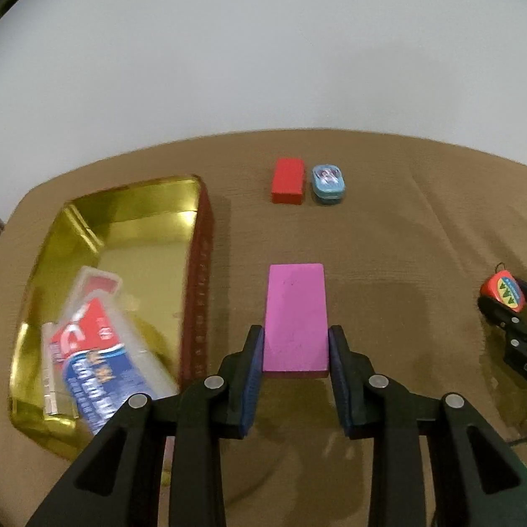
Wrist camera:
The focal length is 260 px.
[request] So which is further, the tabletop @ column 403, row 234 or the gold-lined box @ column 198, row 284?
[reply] the tabletop
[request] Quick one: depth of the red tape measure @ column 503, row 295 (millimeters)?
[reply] 179 mm
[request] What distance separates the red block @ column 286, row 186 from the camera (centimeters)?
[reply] 23.4 cm
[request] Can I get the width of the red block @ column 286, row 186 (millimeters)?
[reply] 30 mm
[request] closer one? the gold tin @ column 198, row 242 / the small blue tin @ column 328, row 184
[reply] the gold tin
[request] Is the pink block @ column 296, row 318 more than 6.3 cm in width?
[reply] no
